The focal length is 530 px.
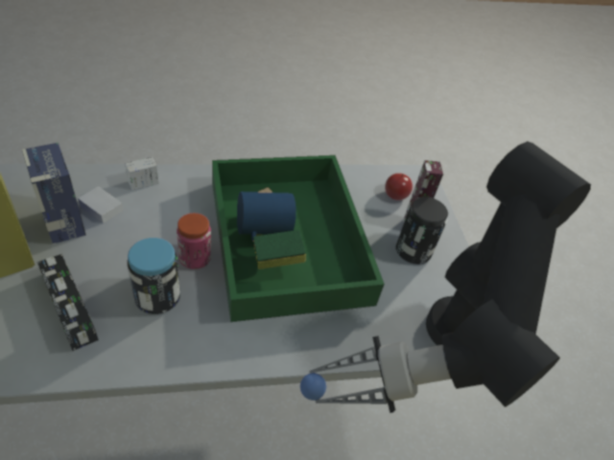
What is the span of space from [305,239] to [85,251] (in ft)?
1.53

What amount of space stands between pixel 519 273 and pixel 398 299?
422 mm

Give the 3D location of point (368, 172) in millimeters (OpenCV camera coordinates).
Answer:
(162, -152, 1386)

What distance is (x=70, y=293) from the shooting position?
0.98m

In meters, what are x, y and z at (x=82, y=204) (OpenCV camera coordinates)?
(-0.495, -0.056, 1.168)

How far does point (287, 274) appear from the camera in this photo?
111.6 cm

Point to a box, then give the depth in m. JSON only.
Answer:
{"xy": [142, 172], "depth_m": 1.217}

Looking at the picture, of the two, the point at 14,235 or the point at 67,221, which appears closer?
the point at 14,235

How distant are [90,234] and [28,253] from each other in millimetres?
134

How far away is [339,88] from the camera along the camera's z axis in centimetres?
289.1

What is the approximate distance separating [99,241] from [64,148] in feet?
4.53

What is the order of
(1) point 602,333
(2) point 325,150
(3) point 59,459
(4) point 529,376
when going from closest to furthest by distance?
1. (4) point 529,376
2. (3) point 59,459
3. (1) point 602,333
4. (2) point 325,150

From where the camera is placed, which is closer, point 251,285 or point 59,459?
point 251,285

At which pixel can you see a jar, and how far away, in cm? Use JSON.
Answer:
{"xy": [194, 241], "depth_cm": 103.4}

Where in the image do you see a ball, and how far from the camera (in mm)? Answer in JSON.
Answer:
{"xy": [313, 386], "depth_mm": 772}

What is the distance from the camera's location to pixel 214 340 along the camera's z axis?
3.254 ft

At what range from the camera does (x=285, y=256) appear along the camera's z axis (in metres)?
1.04

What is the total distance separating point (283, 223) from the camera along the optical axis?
1107 millimetres

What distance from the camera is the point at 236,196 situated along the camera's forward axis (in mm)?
1259

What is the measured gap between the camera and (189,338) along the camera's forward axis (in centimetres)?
98.9
